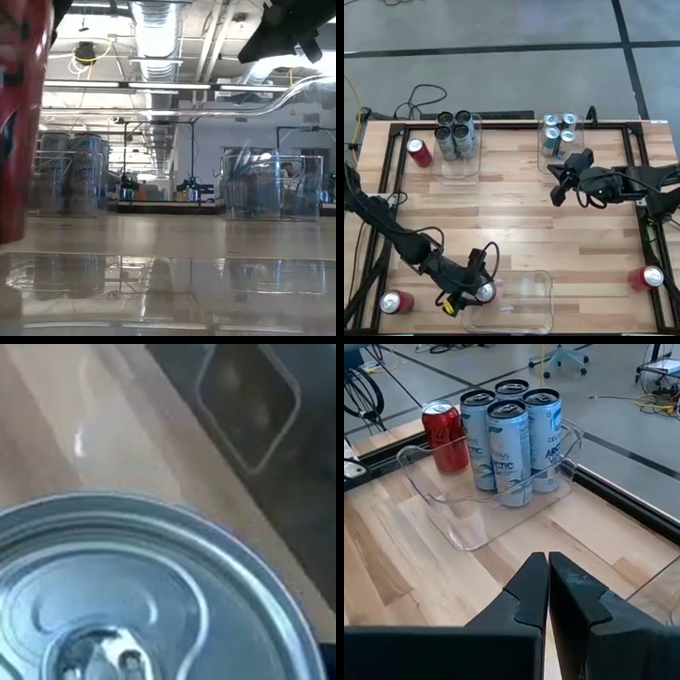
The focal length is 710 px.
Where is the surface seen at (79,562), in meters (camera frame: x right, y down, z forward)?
(-0.012, 0.007, 0.091)

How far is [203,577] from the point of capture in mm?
92

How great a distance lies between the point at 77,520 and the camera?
3.72 inches

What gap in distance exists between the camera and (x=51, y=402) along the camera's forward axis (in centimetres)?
28.1

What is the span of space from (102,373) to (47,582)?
216 mm

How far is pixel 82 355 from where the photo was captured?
11.70 inches

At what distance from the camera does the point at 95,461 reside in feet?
0.884

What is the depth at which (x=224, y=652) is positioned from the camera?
3.44 inches

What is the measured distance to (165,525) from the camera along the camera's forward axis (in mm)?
96

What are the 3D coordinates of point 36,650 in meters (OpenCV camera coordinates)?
(-0.016, 0.017, 0.084)

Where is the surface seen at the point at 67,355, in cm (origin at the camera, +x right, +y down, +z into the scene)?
(-4.3, -6.4, 29.6)

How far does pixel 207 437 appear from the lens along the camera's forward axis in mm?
286

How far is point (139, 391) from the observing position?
0.292 metres
